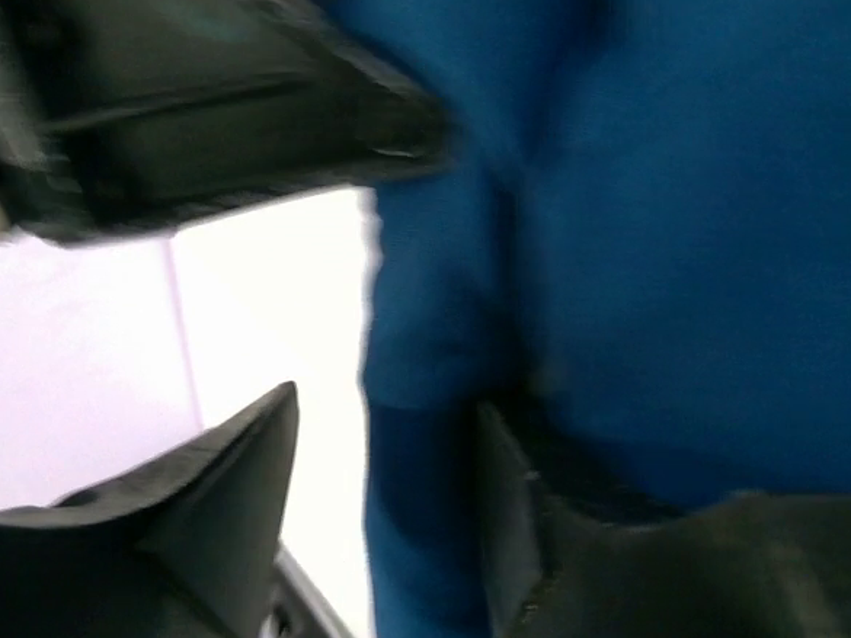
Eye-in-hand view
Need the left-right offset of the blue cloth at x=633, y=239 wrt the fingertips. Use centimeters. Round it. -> Right 4 centimetres.
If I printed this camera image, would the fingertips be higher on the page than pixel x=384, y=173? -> No.
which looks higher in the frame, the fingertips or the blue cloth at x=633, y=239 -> The blue cloth at x=633, y=239.
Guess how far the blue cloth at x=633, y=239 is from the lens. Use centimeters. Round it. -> 9 centimetres.
